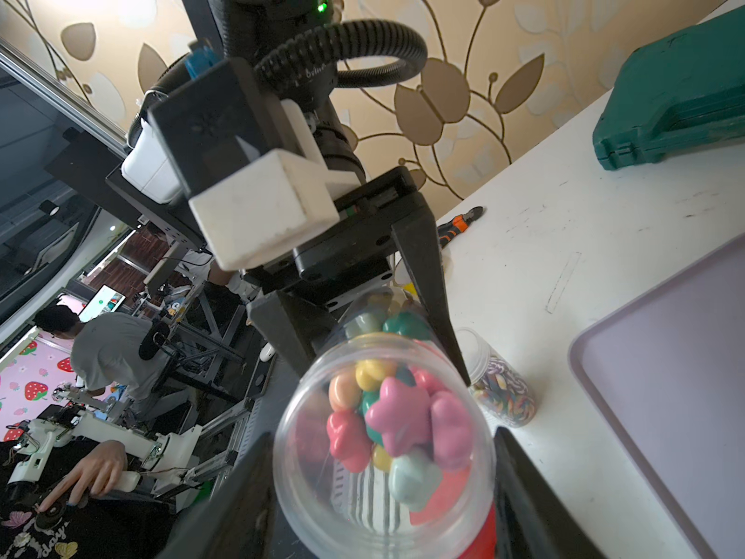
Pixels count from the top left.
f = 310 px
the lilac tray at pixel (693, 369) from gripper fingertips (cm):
32
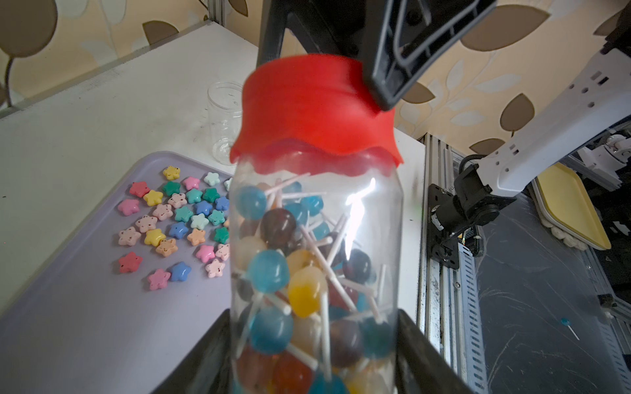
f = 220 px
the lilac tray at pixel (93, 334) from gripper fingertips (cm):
29
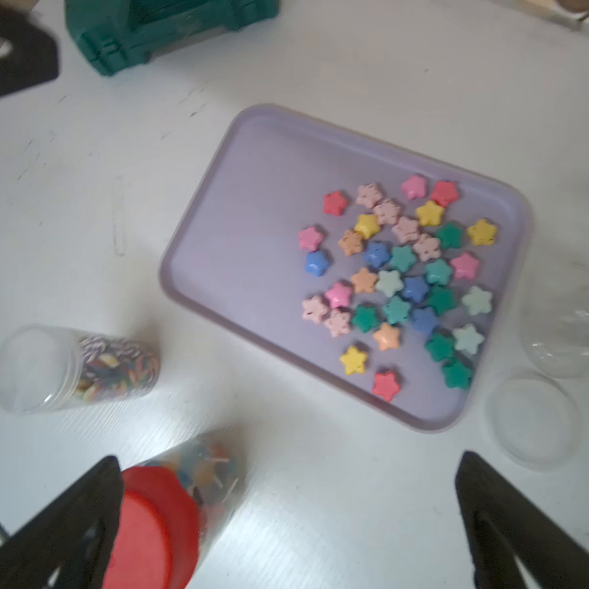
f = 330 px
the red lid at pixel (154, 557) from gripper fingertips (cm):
13
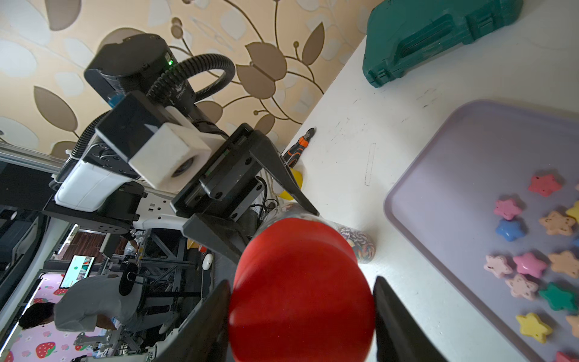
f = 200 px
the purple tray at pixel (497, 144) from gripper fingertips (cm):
34
